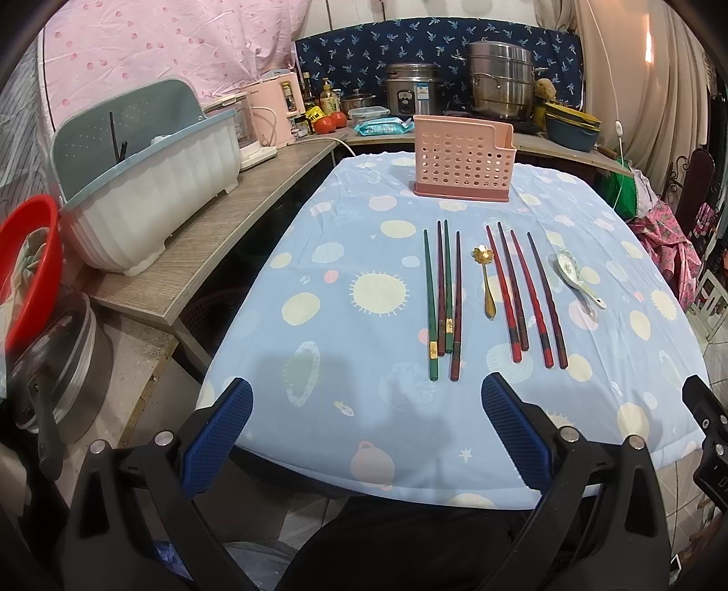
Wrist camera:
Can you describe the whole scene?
A table with a light blue patterned cloth holds chopsticks, two spoons and a pink perforated basket. Around it are wooden counters with cookware, bottles and a large plastic container, with curtains and a dark blue patterned cloth behind. Parts of the gripper show along the bottom and right edges.

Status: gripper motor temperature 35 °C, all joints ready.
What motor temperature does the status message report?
35 °C

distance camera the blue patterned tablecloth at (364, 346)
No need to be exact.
11 in

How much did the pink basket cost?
Can't tell from the photo.

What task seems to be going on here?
The gripper seems to be used for sorting or putting away the utensils on the table.

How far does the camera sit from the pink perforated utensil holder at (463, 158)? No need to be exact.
17 in

